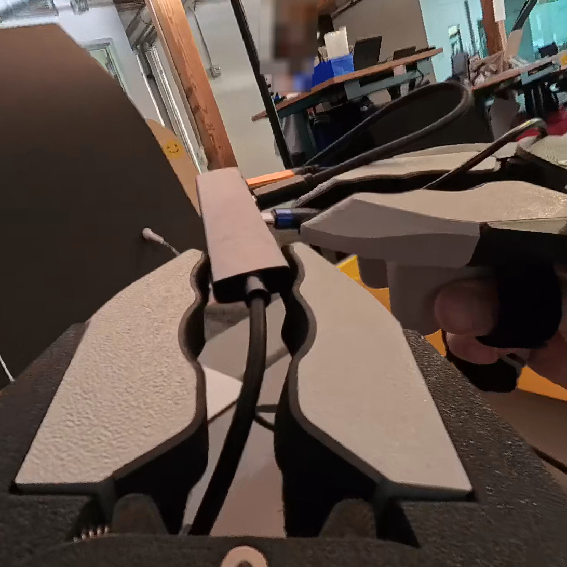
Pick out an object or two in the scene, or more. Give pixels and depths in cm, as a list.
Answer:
- hub [239,233]: 13.0 cm

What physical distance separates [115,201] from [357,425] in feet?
1.41

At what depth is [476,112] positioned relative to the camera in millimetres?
1593

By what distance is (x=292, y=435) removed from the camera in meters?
0.07

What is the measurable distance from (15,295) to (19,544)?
14.75 inches

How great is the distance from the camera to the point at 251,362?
0.333 feet

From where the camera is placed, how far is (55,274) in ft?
1.26

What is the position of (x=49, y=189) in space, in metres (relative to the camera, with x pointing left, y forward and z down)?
(0.245, 0.409, -0.098)

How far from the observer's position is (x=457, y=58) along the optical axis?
4.75 m

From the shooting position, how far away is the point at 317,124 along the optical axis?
3.21m

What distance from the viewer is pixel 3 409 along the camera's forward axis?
69 mm

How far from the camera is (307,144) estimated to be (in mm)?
2768

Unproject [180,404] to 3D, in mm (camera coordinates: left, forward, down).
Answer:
(19, 74, 22)

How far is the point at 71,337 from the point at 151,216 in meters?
0.39
